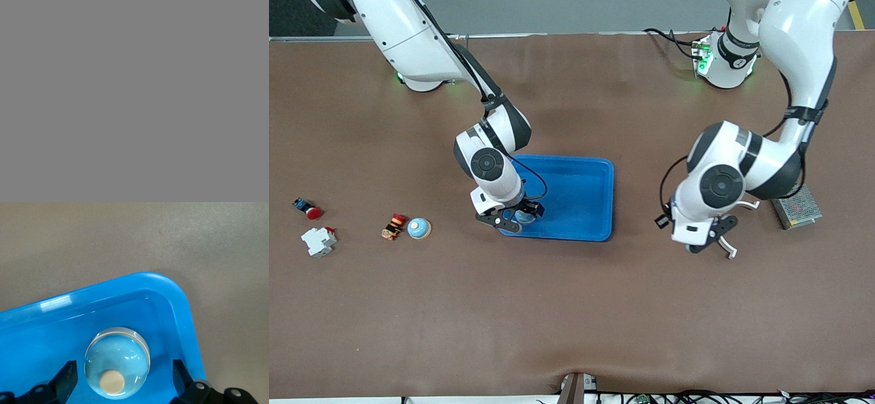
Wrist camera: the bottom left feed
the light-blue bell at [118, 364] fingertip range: 1.4 inches
